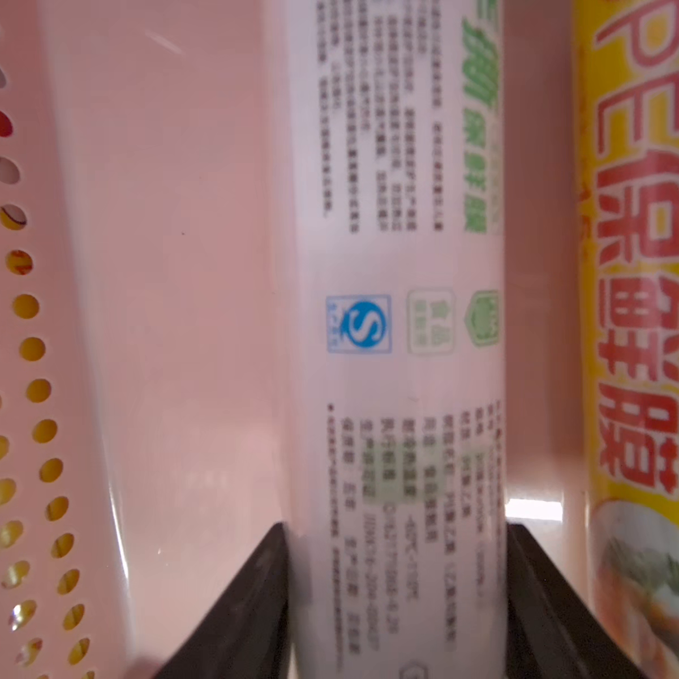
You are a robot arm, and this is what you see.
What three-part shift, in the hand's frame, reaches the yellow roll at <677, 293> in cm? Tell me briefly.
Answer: To get to the yellow roll at <677, 293>: 5.9 centimeters right, 5.9 centimeters up and 1.3 centimeters forward.
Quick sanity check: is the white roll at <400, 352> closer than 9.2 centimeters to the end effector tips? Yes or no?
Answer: yes
